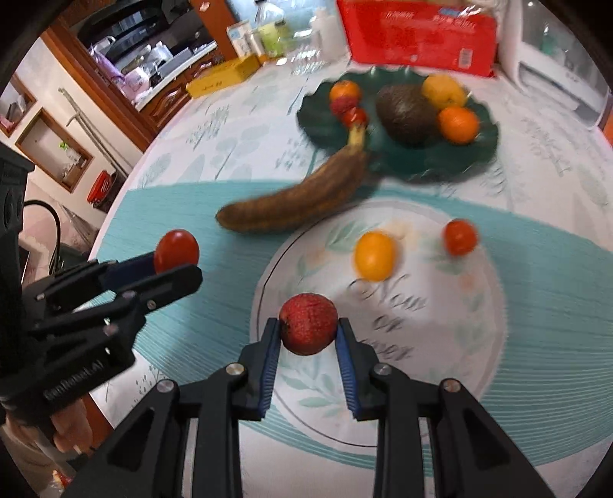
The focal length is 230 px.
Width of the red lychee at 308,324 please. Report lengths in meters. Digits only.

0.028

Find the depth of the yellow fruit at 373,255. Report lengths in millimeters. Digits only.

150

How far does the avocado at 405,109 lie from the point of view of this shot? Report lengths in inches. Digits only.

6.4

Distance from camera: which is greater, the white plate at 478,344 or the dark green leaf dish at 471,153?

dark green leaf dish

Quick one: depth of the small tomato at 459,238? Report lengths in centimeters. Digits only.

14.2

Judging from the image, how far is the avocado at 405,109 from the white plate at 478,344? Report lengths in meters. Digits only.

0.203

